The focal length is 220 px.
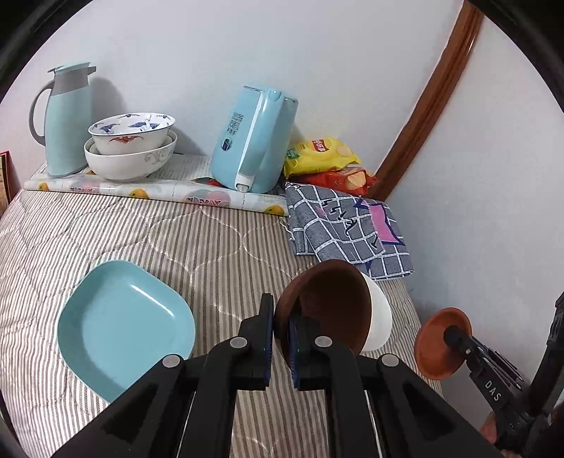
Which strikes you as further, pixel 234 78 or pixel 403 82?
pixel 403 82

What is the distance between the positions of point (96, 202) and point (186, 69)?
324mm

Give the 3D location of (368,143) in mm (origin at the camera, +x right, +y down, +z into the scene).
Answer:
(263, -293, 541)

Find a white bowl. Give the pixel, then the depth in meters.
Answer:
[381,317], 0.271 meters

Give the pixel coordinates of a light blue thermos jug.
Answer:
[67,120]

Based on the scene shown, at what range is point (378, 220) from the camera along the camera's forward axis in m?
0.423

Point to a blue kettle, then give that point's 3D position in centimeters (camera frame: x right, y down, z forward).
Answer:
(254, 141), at (-3.4, -14.9, 28.5)

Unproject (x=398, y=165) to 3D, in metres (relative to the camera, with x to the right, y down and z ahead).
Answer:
(0.368, -0.244, 0.557)

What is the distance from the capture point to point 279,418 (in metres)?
0.185

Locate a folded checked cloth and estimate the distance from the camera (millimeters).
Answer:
(345, 229), 391 millimeters

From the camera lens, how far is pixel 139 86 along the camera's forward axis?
30.3 cm

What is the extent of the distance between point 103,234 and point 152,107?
0.312m

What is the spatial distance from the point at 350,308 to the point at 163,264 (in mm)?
244

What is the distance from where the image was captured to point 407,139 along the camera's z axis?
0.496 metres

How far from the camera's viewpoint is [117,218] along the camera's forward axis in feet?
0.904

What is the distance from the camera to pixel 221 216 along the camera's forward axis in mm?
359

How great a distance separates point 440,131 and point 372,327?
55.6cm

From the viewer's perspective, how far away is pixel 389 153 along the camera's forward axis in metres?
0.566

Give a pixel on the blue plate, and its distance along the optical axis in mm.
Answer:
(123, 324), 180 mm

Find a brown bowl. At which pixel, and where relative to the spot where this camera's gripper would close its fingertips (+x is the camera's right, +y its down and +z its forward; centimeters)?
(328, 307), offset (3.2, 0.5, 0.0)

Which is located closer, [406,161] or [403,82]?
[403,82]

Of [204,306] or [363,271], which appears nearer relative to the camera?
[204,306]

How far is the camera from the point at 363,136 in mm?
521
